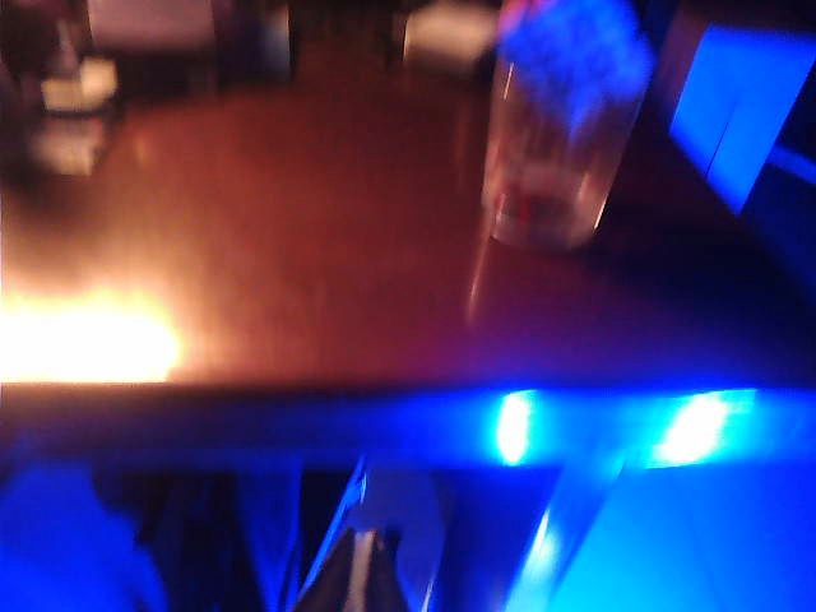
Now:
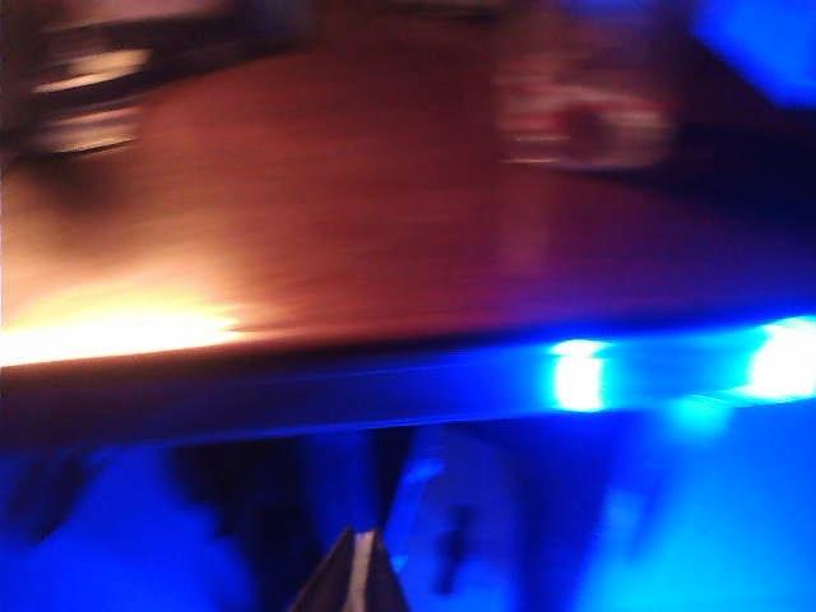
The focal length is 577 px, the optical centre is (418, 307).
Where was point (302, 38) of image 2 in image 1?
[285, 78]
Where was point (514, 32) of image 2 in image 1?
[485, 99]
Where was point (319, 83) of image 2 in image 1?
[297, 127]
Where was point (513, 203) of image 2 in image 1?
[466, 269]
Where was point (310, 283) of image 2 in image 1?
[271, 329]
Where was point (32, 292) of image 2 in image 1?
out of view
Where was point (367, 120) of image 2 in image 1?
[340, 170]
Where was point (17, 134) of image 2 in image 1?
out of view
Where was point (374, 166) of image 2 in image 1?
[342, 218]
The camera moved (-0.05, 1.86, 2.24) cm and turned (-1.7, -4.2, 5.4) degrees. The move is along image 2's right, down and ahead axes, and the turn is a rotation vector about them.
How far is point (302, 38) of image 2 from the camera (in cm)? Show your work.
Match in image 1: (285, 78)
Lens distortion: small
Without the rotation = (285, 78) rotated by (1.7, 4.2, -5.4) degrees = (306, 73)
Shift in y = 73 − 38 = 35 px
Pixels from centre = 73 − 307 = -234 px
Depth = (focal length × move down − pixels from centre × move ahead) / shift = (577 × 1.86 − (-234) × 2.24) / 35 = (1073.22 − (-524.16)) / 35 = 1597.38 / 35 = 45.6 cm
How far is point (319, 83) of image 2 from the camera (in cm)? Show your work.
Match in image 1: (297, 127)
Lens distortion: small
Without the rotation = (297, 127) rotated by (1.7, 4.2, -5.4) degrees = (323, 121)
Shift in y = 121 − 83 = 38 px
Pixels from centre = 121 − 307 = -186 px
Depth = (focal length × move down − pixels from centre × move ahead) / shift = (577 × 1.86 − (-186) × 2.24) / 38 = (1073.22 − (-416.64)) / 38 = 1489.86 / 38 = 39.2 cm
